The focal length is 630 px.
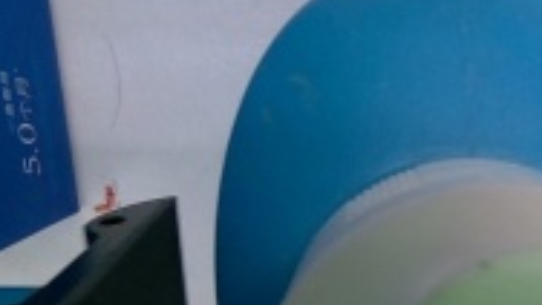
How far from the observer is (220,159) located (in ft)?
0.779

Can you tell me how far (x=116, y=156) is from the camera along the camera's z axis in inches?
9.58

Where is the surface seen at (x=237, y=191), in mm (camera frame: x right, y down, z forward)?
(-3, 4, 61)

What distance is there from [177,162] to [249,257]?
18.5 centimetres

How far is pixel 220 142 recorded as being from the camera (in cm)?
23.7

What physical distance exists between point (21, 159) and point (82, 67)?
4.5cm

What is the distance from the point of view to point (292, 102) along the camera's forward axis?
6.4cm

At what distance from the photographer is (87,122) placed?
0.243 meters

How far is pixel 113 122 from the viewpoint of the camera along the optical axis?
0.241m

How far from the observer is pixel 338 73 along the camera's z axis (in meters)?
0.060

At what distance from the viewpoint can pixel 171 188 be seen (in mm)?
242

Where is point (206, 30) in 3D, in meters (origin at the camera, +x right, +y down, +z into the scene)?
(-0.021, -0.042, 0.232)

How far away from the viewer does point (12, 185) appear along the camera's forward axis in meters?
0.205

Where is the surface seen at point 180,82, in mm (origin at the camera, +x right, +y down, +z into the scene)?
(-31, -25, 236)
